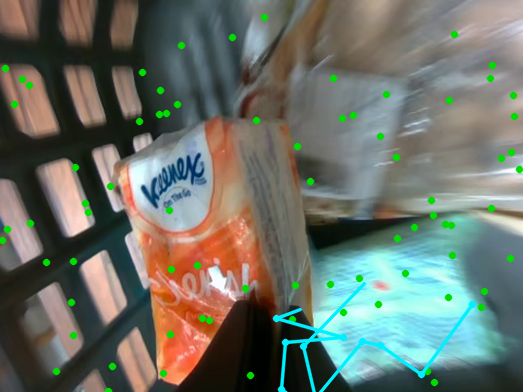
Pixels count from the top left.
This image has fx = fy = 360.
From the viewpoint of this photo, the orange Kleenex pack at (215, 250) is 0.098 m away.
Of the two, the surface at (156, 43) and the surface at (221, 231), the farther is the surface at (156, 43).
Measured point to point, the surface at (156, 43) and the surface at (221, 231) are 0.107 m apart.
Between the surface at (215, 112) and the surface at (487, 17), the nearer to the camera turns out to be the surface at (487, 17).
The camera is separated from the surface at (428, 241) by 0.142 m.
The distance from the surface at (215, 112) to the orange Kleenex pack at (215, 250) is 0.092 m.
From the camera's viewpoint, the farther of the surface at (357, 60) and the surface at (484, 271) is the surface at (484, 271).
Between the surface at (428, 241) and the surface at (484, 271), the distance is 0.045 m.
